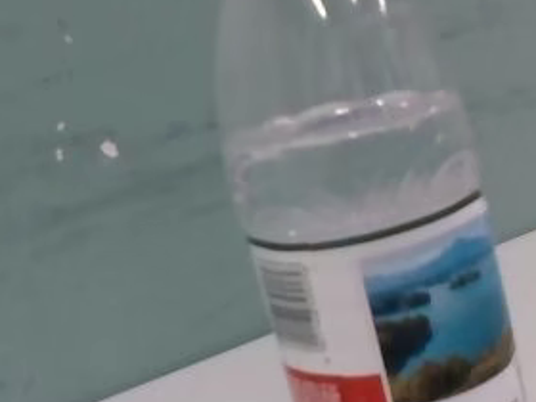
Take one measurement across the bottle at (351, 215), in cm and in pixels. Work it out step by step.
Actual size ≈ 6.0 cm
Opposite edges: (247, 243), (479, 183)
Size in the image = √((479 - 247)² + (243 - 183)²) = 240 px
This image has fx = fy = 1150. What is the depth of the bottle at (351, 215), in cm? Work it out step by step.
Distance from the camera = focal length × actual size / size in the image = 1150 × 6.0 / 240 = 28.8 cm
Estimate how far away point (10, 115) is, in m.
0.557
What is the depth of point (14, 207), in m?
0.565
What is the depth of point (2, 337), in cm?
57.3
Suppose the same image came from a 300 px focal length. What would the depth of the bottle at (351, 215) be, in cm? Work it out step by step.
Distance from the camera = focal length × actual size / size in the image = 300 × 6.0 / 240 = 7.5 cm
